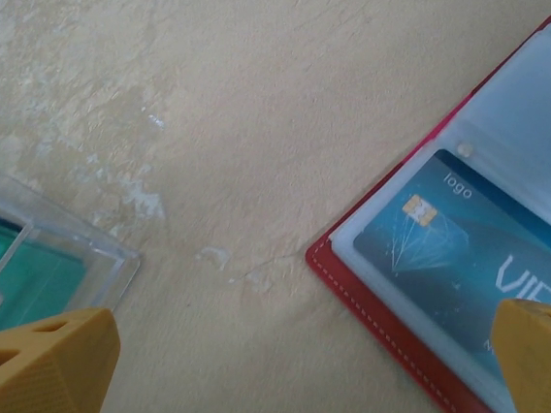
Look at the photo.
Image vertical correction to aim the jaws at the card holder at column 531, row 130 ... up
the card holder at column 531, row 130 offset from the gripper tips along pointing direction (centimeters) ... 8
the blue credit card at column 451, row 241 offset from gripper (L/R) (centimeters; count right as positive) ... 6
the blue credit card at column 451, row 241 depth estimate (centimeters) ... 14
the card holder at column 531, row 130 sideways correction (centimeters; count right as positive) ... 9
